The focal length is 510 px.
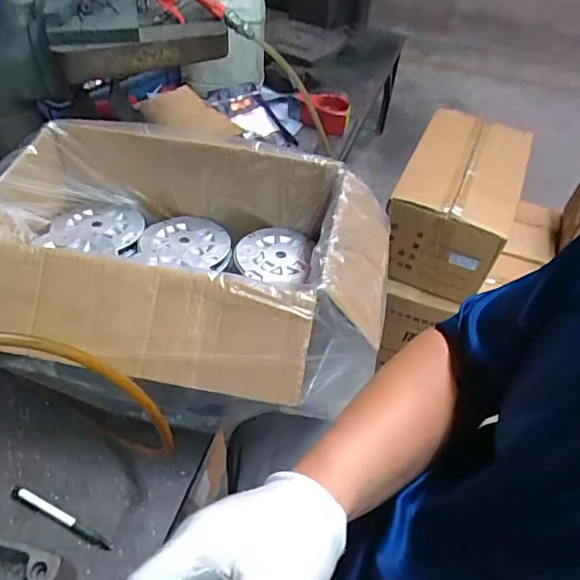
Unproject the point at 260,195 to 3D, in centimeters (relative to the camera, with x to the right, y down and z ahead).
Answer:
(-4.2, -13.5, 72.3)

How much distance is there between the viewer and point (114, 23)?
0.722 meters

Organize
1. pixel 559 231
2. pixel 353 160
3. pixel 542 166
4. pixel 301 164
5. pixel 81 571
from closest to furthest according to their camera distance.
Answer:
pixel 81 571
pixel 301 164
pixel 559 231
pixel 542 166
pixel 353 160

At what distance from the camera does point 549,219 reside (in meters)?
1.293

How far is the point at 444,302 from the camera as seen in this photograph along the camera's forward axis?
1.126 metres

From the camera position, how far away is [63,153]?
0.734 m

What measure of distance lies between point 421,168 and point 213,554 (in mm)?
984

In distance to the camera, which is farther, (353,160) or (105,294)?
(353,160)

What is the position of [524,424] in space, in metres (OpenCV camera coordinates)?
(0.127, 0.073, 0.275)

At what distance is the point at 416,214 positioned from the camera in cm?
104.2

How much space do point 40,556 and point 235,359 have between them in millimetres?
277

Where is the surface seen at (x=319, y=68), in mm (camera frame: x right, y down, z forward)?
(86, -643, 1472)

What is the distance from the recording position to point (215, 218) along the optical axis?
32.98 inches

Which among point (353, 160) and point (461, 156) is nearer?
point (461, 156)

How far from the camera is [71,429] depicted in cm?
66.0

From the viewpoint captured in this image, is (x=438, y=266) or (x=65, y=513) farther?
(x=438, y=266)

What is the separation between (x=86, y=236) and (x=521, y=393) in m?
0.640

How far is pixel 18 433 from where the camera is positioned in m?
0.651

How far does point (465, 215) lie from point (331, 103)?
15.06 inches

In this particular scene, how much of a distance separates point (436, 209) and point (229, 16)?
0.542 m

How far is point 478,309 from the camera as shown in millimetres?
397

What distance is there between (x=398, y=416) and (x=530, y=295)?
0.125 meters

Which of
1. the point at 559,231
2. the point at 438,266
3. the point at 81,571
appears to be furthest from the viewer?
the point at 559,231
